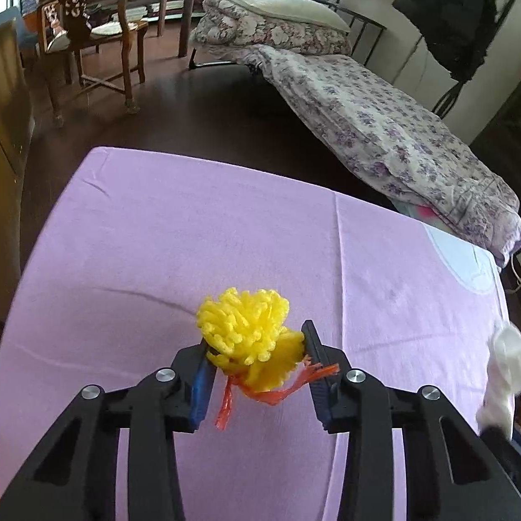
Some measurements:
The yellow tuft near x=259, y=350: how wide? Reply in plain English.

Best guess: 32 mm.

